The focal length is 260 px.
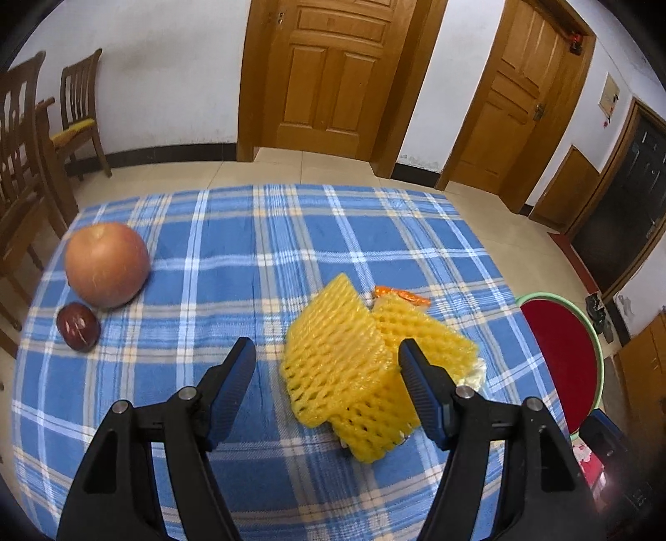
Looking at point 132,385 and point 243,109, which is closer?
point 132,385

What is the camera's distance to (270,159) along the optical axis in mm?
1477

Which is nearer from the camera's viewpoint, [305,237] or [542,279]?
[305,237]

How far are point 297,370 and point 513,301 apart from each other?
25.7 cm

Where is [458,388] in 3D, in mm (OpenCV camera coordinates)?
(44, 39, 74)

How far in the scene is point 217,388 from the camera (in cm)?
7.5

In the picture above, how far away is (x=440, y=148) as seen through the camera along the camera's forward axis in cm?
140.8

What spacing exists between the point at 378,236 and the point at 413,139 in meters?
1.435

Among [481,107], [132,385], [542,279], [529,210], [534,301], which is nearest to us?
[132,385]

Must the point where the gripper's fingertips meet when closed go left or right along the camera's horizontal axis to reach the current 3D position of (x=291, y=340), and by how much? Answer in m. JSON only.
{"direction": "left", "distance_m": 0.022}

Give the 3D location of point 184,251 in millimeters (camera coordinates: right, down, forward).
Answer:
(-134, -22, 208)

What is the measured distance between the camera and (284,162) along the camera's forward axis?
147.9cm

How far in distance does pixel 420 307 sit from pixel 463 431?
150mm

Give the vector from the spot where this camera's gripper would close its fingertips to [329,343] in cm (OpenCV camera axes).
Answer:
(0.0, 0.1, 0.2)

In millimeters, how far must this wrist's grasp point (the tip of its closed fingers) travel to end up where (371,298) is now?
90

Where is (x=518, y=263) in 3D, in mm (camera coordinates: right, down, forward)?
(1206, -75, 1317)

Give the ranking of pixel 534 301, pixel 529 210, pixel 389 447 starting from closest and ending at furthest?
pixel 389 447 → pixel 534 301 → pixel 529 210

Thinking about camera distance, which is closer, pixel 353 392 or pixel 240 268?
pixel 353 392

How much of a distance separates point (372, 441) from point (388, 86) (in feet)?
5.765

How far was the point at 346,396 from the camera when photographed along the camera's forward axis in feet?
0.361

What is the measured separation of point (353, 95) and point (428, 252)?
5.032ft

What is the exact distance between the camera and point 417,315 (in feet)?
0.452

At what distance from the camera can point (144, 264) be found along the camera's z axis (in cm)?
16.7

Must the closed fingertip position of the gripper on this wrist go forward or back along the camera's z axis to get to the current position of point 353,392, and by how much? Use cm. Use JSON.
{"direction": "back", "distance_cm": 2.0}

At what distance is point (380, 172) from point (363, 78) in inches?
25.54

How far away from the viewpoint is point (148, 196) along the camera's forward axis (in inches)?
9.86

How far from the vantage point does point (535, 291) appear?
3.876 ft
